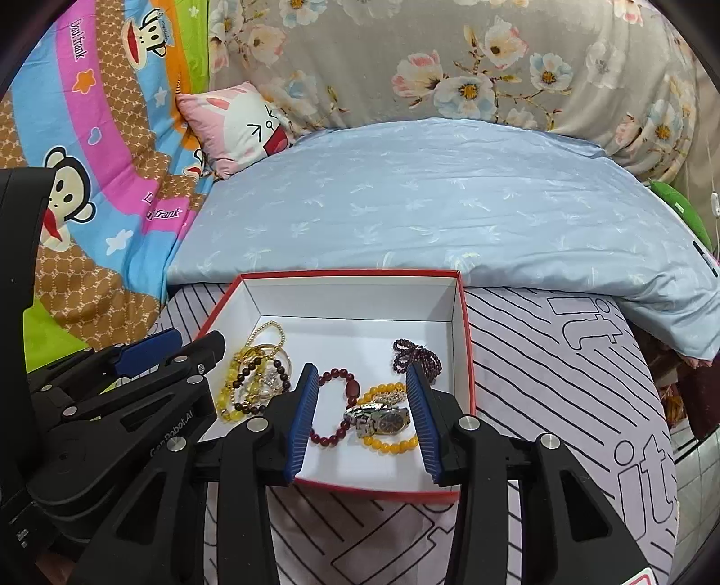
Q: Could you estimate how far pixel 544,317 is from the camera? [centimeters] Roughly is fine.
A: about 26 cm
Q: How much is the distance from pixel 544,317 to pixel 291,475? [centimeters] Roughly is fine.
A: about 29 cm
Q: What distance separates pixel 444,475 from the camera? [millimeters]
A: about 60 mm
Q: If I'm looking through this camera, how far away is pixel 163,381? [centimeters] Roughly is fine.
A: about 8 cm
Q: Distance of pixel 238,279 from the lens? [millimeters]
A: about 282 mm
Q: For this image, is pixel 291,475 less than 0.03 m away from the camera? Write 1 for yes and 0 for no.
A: 0
